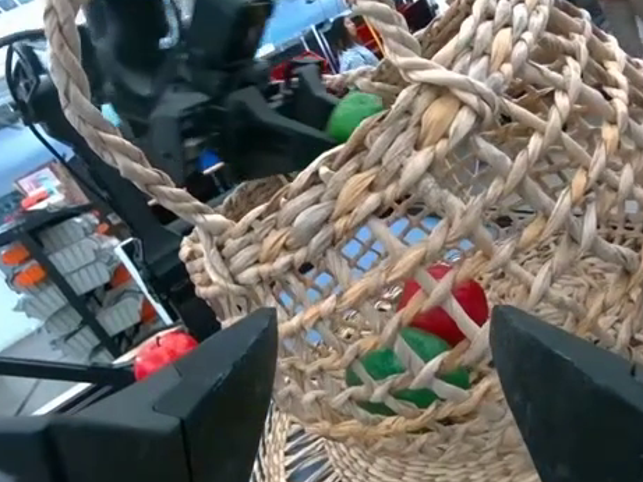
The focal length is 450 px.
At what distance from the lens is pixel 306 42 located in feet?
13.482

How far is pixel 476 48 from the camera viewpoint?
16.2 centimetres

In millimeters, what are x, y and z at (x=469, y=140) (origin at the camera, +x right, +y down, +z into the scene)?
(51, -35, 152)

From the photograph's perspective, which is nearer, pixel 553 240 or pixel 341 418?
pixel 553 240

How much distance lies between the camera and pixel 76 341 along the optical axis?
238.0 centimetres

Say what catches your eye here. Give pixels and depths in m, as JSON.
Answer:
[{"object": "basket", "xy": [491, 258], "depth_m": 0.157}]

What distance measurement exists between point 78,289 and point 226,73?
236.6 centimetres

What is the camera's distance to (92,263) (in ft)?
7.845

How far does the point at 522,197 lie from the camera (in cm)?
15.2

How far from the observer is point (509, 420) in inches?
7.22

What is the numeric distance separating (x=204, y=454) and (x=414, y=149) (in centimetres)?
12.3

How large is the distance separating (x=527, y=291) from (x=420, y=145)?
65 millimetres

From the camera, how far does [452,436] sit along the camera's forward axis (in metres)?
0.199

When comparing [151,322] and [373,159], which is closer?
[373,159]

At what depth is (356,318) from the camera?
175 millimetres

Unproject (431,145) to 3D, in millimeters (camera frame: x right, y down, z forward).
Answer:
(38, -33, 154)

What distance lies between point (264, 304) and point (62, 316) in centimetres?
252.7

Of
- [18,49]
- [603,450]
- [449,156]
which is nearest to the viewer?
[603,450]
